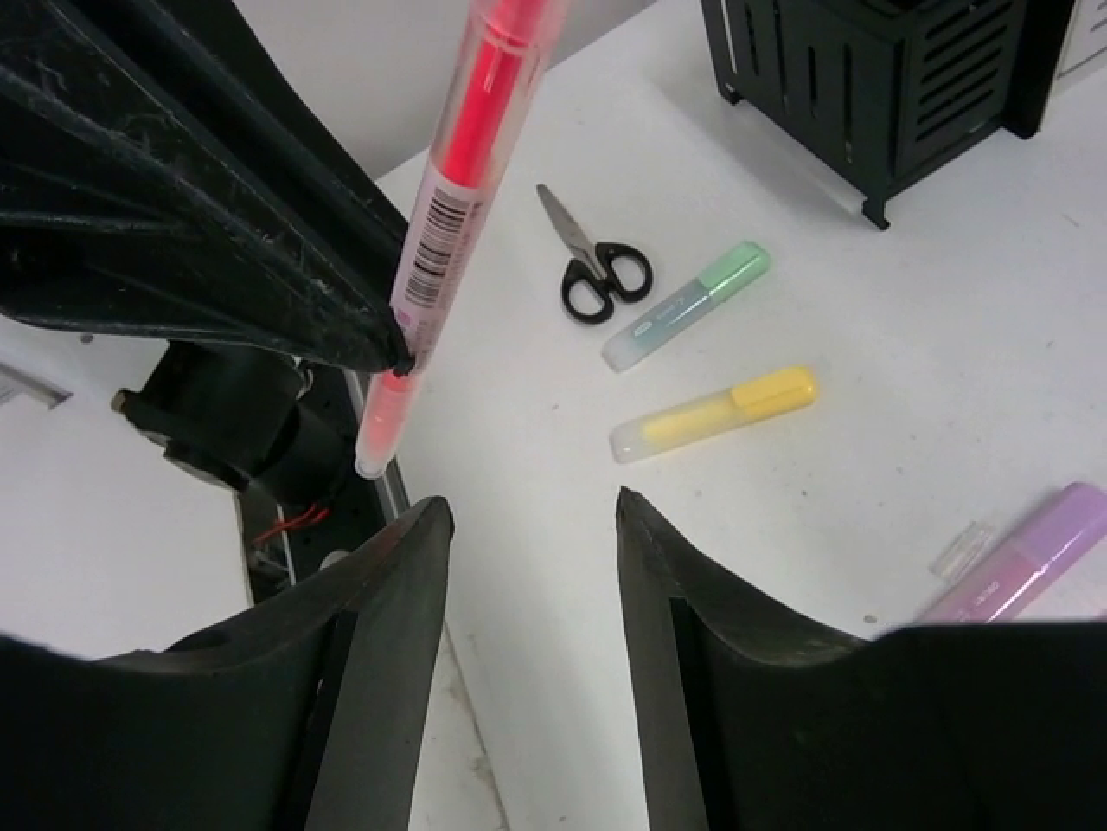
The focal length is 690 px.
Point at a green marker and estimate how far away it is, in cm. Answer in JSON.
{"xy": [678, 312], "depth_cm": 43.3}
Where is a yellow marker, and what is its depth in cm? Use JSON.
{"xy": [770, 397], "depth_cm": 37.9}
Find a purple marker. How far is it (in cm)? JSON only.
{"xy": [1066, 528], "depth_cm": 29.8}
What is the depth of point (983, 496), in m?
0.329
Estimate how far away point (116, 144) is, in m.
0.096
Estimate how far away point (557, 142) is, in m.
0.567
